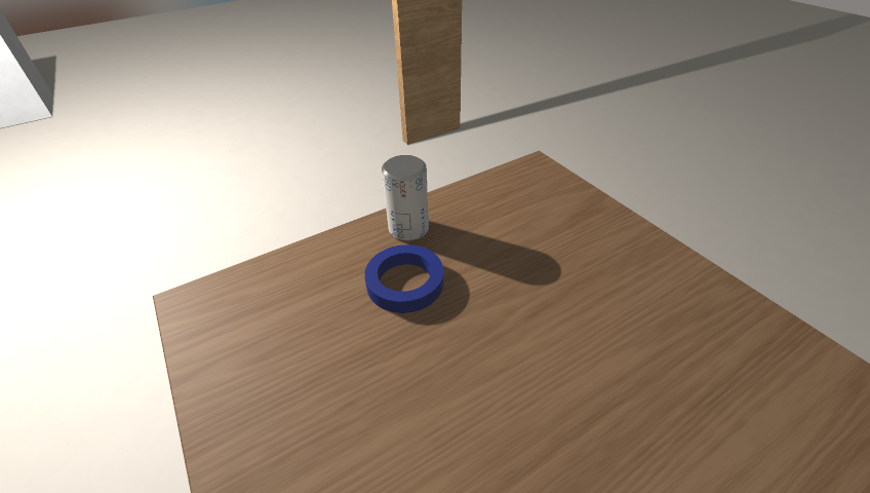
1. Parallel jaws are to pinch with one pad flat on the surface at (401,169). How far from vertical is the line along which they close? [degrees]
Approximately 0°
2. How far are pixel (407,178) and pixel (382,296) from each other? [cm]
Approximately 17.0 centimetres
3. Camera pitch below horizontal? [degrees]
Approximately 42°
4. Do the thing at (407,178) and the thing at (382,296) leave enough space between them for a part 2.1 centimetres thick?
Yes
